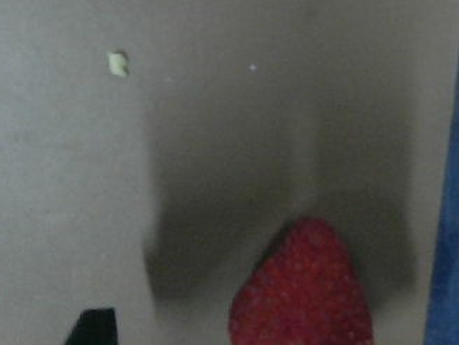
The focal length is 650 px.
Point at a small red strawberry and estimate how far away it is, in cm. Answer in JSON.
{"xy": [300, 317], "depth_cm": 12.7}
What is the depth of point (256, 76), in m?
0.135
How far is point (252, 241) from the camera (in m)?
0.147
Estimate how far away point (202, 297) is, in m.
0.152
